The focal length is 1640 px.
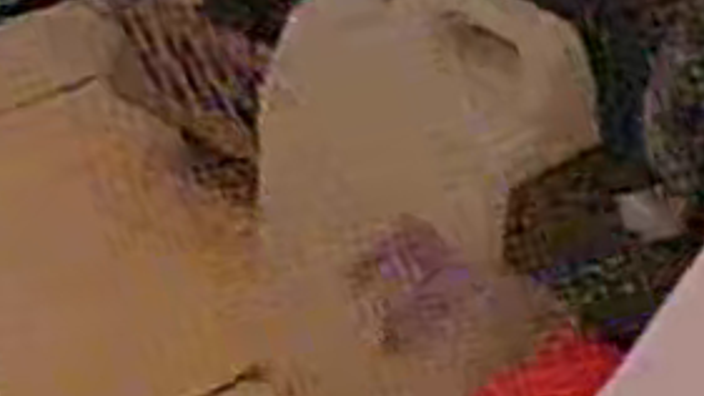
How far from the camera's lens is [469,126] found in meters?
1.044

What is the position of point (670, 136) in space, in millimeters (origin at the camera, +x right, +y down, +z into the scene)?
(160, -31, 827)

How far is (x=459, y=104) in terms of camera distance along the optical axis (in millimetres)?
1032

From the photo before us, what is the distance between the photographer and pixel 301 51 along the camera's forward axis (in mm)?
1000

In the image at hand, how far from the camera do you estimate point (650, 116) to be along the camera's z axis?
0.831 m

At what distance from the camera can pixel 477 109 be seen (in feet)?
3.378

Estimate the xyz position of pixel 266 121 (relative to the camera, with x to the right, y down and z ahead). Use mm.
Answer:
(-52, -46, 1005)

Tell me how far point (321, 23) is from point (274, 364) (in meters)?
0.240

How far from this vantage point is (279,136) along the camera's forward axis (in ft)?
3.299

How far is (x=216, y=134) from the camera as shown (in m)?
1.039

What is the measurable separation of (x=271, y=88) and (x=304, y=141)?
0.129ft

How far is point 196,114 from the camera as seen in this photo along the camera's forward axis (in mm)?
1075

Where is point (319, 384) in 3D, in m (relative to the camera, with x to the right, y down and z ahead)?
(-0.022, 0.128, 1.121)

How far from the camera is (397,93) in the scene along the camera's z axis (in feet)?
3.412
